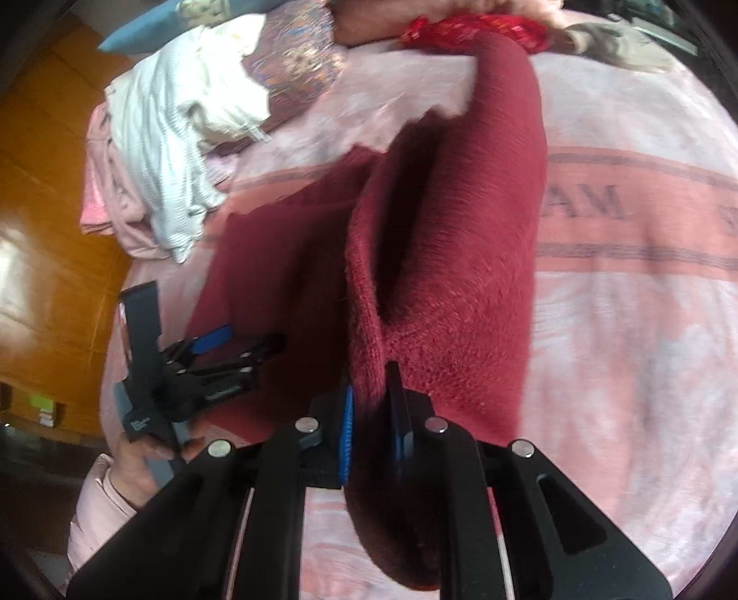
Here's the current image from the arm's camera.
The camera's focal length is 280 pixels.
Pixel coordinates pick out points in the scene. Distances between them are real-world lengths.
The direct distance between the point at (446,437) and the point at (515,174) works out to 145 millimetres.
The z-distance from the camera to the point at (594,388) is 147 millimetres.
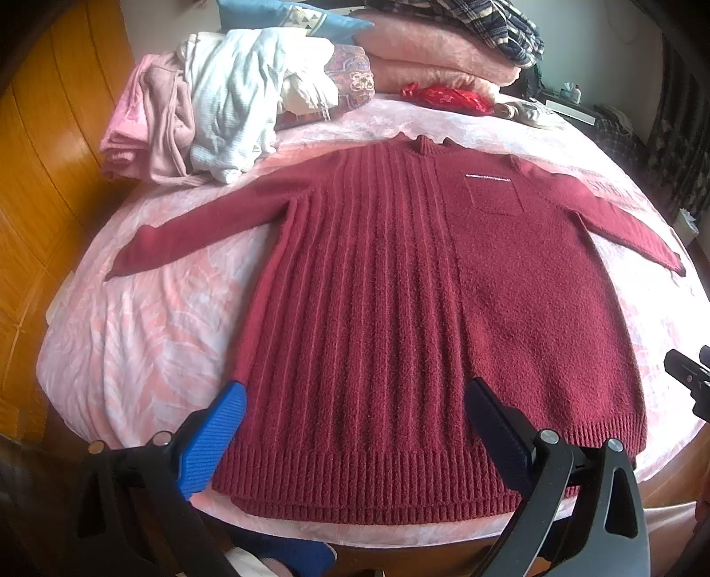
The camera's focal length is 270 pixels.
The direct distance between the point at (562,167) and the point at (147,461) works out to 763 millimetres.
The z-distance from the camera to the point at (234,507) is 184 millimetres.
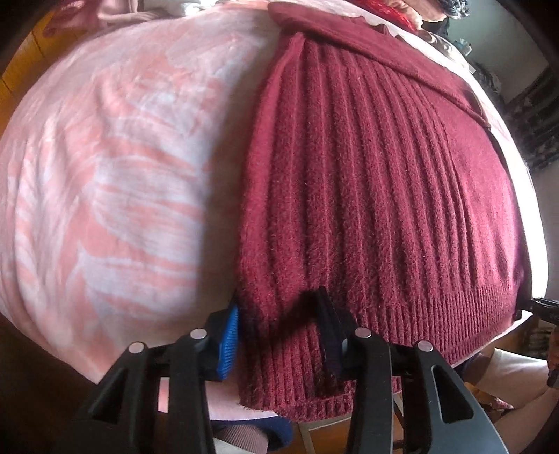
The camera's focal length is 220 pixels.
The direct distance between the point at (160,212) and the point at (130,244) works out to 30 millimetres.
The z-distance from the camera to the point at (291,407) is 95 millimetres.
